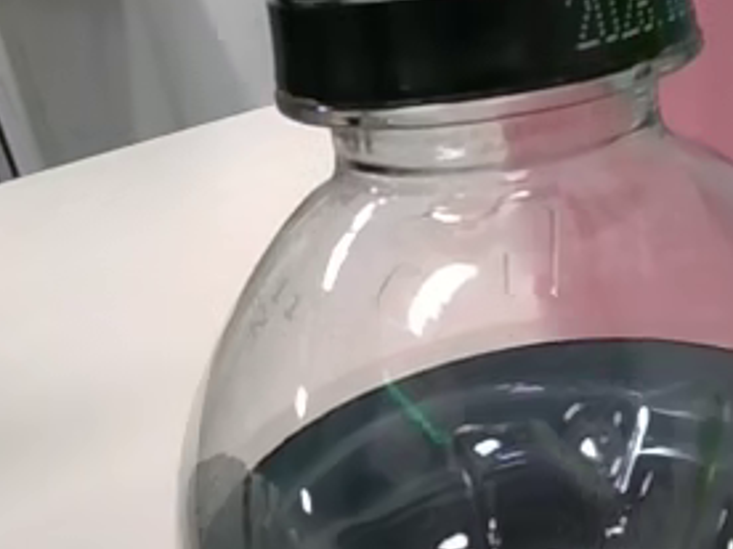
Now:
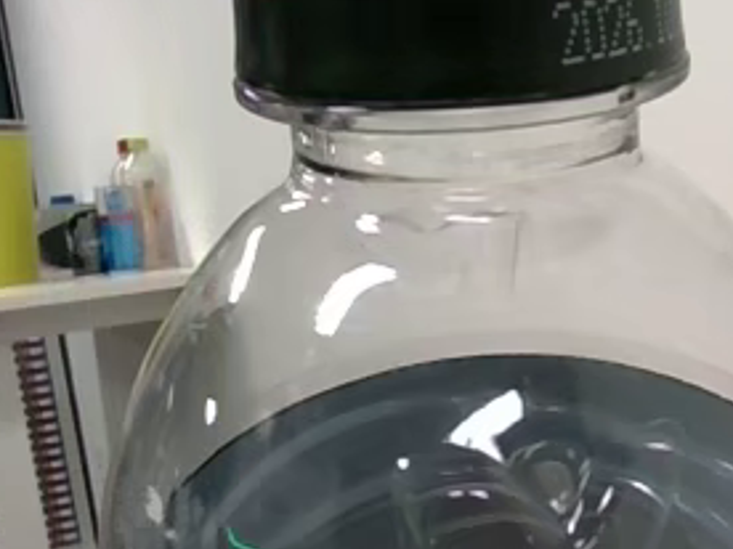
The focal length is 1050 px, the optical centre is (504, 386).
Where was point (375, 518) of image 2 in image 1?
moved
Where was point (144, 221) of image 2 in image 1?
out of view
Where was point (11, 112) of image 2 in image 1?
out of view
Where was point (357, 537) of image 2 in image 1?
moved
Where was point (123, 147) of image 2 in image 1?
out of view
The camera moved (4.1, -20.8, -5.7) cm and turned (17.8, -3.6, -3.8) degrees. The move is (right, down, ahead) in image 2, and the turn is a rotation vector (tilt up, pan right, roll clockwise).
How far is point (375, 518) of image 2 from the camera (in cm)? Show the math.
In image 1: it moved, so can't triangulate
Depth by eye ≈ 7.9 cm
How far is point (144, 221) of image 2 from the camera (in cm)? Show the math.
In image 1: out of view, so can't triangulate
Depth by eye ≈ 160.5 cm
